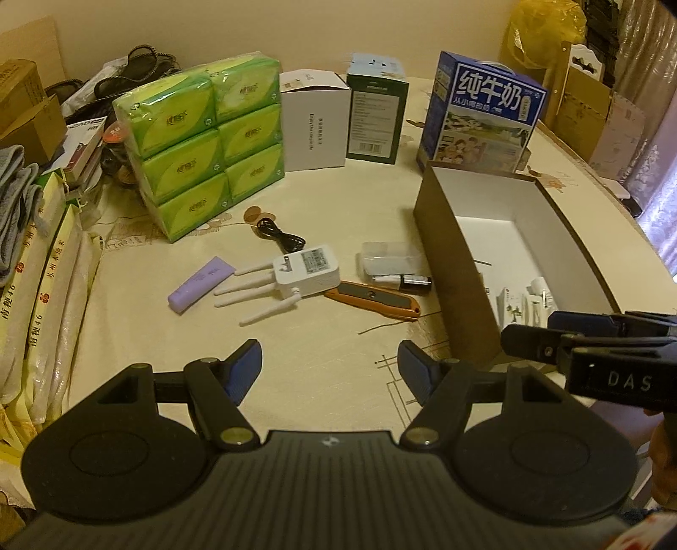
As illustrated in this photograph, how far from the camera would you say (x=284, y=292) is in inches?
16.48

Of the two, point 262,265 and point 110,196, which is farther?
point 110,196

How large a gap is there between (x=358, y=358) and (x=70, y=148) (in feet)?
2.341

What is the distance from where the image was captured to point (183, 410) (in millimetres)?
315

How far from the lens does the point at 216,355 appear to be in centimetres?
37.4

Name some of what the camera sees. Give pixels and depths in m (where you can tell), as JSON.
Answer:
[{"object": "open brown box", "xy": [444, 258], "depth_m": 0.428}, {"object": "dark green box", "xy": [377, 119], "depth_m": 0.608}, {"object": "black cable", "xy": [279, 235]}, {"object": "purple tube", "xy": [201, 284], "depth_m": 0.424}, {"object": "orange utility knife", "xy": [375, 298], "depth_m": 0.425}, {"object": "blue milk carton", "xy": [482, 114], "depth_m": 0.524}]

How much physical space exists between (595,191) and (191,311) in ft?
3.964

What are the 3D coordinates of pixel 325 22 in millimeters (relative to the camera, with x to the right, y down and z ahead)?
(-15, -951, 946)

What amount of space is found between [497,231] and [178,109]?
0.598 metres

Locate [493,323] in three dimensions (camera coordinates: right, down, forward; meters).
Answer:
(0.170, 0.057, 0.292)

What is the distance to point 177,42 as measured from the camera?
0.854 meters

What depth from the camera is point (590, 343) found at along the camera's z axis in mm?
107

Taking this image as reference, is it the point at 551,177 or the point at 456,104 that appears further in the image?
the point at 551,177

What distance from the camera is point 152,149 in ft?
1.217

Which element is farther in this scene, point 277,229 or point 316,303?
point 277,229

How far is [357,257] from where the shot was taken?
497 millimetres

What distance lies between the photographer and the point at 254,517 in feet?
0.126

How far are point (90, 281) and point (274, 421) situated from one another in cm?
38.4
